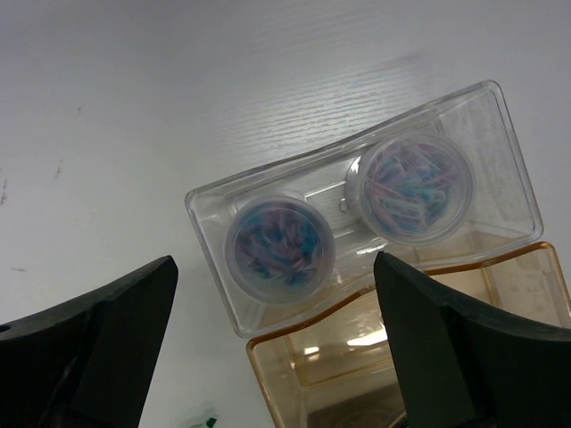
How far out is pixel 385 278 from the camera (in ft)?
0.440

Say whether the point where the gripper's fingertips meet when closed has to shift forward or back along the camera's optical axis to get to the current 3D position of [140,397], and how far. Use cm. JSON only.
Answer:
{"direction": "back", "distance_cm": 3.6}

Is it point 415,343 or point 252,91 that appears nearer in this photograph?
point 415,343

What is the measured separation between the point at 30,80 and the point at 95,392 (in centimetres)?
23.8

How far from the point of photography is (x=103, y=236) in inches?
9.60

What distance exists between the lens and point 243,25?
0.750ft

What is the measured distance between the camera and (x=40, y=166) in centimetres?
24.1

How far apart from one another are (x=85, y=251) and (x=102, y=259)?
0.013m

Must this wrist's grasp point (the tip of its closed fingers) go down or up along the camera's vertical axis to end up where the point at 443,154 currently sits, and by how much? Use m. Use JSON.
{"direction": "up", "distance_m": 0.050}

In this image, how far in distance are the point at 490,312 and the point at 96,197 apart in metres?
0.242

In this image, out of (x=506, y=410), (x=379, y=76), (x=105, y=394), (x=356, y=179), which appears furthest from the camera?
(x=379, y=76)

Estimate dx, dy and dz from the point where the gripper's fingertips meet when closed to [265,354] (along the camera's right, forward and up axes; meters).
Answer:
(-0.006, 0.039, -0.054)

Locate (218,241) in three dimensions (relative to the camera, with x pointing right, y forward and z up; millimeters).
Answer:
(-47, 241, -17)

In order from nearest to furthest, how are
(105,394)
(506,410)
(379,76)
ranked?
(506,410) < (105,394) < (379,76)

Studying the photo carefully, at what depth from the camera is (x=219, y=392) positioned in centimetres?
25.0

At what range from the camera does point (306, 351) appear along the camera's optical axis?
9.65 inches

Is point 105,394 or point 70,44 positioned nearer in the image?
point 105,394

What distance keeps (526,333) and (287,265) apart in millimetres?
127

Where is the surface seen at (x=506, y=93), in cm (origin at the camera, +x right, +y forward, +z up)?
(14.2, 22.6, 8.0)

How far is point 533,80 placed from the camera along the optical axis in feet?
0.739

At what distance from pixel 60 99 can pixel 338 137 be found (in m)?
0.190

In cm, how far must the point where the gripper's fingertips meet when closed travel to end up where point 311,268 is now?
4.1

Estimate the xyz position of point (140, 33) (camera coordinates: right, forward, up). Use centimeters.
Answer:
(-9.7, 23.1, 12.1)

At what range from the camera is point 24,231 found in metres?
0.245

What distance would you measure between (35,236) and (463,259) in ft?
0.945

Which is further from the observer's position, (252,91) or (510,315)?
(252,91)

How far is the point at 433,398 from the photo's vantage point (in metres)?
0.092
